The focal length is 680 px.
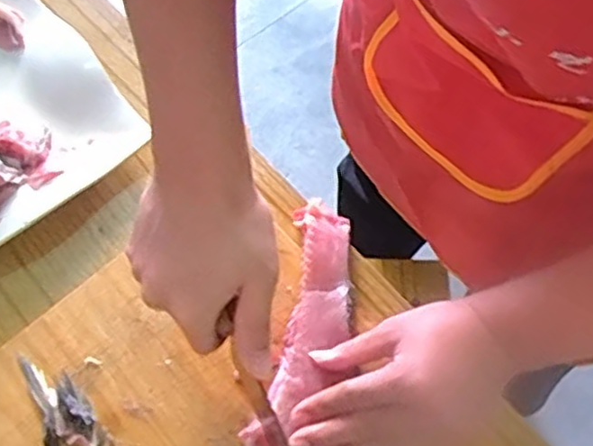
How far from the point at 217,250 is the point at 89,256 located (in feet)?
0.722

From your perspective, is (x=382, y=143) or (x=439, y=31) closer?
(x=439, y=31)

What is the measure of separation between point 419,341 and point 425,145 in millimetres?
183

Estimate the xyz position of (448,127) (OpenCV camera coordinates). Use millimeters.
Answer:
(118, -75, 545)

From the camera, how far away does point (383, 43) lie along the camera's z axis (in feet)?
1.837

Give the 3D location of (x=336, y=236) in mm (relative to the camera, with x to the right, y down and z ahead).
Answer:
(30, 10, 535)

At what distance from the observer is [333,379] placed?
1.577ft

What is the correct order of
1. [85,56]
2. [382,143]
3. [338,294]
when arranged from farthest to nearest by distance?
[382,143], [85,56], [338,294]

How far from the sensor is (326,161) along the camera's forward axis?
145.1cm

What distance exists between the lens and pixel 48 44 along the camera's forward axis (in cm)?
62.6

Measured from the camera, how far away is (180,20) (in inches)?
14.85

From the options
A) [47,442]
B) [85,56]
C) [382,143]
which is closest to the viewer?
[47,442]

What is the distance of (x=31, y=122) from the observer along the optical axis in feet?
1.897

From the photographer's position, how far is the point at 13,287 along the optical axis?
0.540 m

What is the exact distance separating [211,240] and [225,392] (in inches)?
5.94

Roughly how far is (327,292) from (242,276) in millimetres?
136

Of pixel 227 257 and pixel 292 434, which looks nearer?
pixel 227 257

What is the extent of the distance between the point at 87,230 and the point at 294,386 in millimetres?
221

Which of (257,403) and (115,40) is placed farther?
(115,40)

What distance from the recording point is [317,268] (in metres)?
0.520

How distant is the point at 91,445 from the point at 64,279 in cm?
15.1

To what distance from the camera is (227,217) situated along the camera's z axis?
384 mm

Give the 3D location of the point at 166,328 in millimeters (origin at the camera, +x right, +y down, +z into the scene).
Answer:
(-97, 78, 502)
